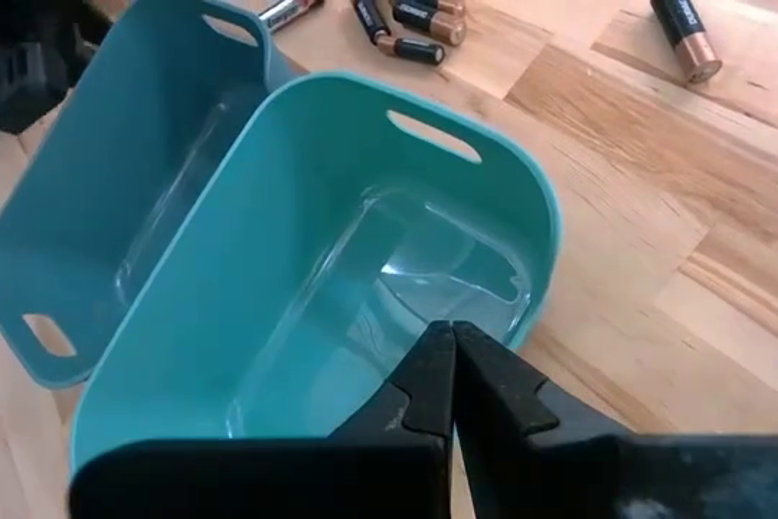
After a vertical flip (top swapped with bottom), which half of the image would the part of the blue bin at (177, 81) be in, left or right?
left

Turn this picture through a full turn: is the blue bin at (177, 81) then on the right or left of it?
left

